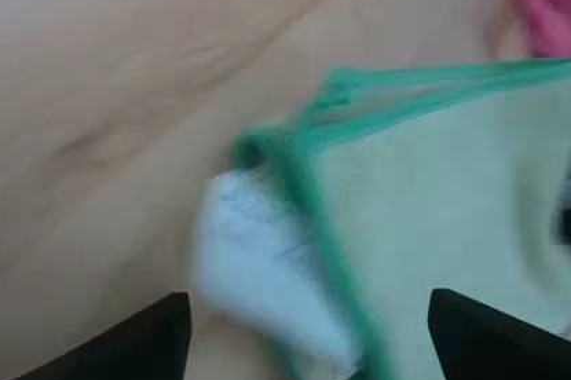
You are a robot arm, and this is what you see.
Prompt: Is the green towel located at (420, 160) less than 10 cm from where the fingers end? Return JSON.
Response: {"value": true}

